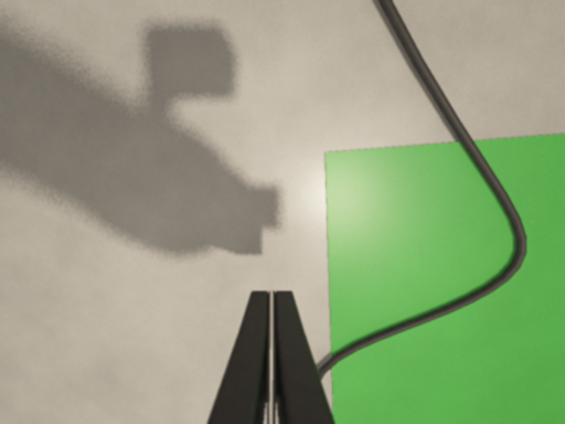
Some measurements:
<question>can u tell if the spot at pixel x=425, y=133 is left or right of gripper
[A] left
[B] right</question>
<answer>B</answer>
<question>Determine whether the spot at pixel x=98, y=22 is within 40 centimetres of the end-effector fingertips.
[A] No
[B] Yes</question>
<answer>B</answer>
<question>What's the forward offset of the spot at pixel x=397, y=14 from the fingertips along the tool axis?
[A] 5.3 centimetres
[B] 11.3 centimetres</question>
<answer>A</answer>
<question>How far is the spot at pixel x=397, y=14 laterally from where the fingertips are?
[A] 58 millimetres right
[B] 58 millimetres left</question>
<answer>A</answer>
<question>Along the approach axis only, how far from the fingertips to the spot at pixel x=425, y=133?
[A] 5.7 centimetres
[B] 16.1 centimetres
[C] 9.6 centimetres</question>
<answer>A</answer>
